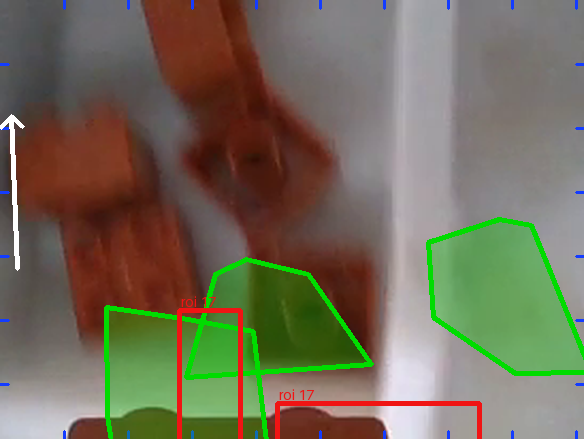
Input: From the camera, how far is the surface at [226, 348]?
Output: About 22.9 cm.
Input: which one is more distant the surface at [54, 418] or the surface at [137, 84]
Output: The surface at [137, 84].
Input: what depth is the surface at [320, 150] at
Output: About 21.5 cm.
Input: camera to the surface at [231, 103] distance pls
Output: About 22.1 cm.
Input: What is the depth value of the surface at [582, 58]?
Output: About 23.7 cm.
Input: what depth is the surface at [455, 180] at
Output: About 23.5 cm.
